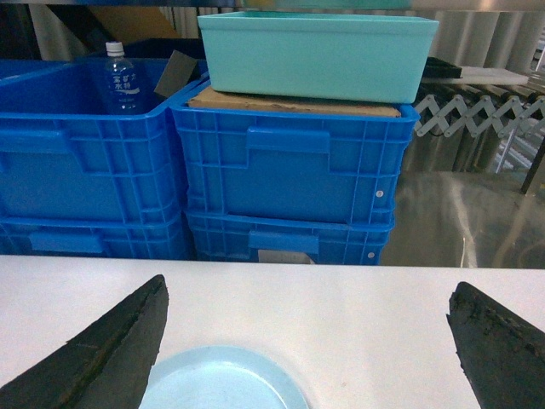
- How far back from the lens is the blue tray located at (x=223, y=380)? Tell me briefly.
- I'd estimate 33.6 centimeters.
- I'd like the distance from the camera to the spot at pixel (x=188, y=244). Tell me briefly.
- Close to 55.7 centimeters.
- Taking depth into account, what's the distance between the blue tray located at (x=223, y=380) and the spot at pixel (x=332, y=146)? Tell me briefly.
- It comes to 29.7 centimeters.
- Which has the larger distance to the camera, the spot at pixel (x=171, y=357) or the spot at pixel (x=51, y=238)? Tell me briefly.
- Farther: the spot at pixel (x=51, y=238)
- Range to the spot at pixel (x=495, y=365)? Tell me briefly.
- About 8.2 centimeters.
